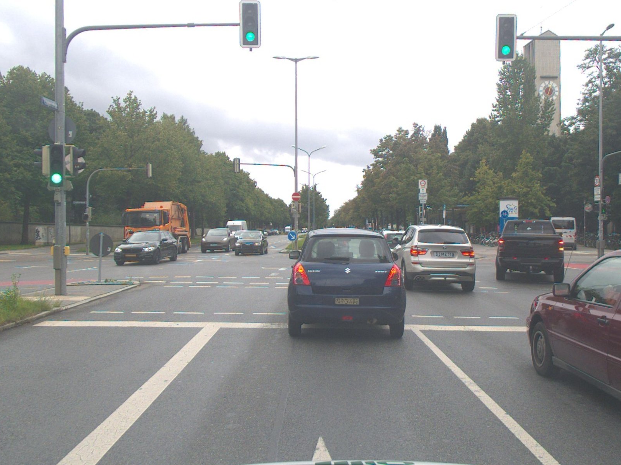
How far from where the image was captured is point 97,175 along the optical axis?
53.4 meters

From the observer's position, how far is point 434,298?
14284mm

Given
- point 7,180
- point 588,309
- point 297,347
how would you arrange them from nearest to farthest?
point 588,309
point 297,347
point 7,180

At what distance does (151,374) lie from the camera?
6679 millimetres

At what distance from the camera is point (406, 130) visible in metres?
70.6

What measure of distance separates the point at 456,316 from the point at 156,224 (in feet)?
99.4

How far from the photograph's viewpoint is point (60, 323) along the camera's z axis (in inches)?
394

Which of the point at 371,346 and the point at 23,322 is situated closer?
the point at 371,346

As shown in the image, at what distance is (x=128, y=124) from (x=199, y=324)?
49.4 m

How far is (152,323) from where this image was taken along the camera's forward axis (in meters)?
9.96

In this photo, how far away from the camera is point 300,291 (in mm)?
8314

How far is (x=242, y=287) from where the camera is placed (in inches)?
627

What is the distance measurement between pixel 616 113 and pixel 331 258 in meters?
53.8

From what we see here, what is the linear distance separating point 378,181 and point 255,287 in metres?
56.4

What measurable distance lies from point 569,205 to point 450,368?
204ft

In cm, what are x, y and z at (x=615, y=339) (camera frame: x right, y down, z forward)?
(251, 84, 508)

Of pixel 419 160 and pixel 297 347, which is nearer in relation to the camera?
pixel 297 347

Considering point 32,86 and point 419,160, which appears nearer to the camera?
point 32,86

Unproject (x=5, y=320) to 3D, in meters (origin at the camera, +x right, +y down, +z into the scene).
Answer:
(-4.41, 1.21, 9.23)

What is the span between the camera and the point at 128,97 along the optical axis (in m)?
55.3

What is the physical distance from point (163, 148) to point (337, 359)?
48.4 metres

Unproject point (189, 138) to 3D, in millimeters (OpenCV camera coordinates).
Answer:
(-13603, -10105, 71082)

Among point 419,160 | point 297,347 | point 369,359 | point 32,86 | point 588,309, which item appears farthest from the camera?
point 419,160
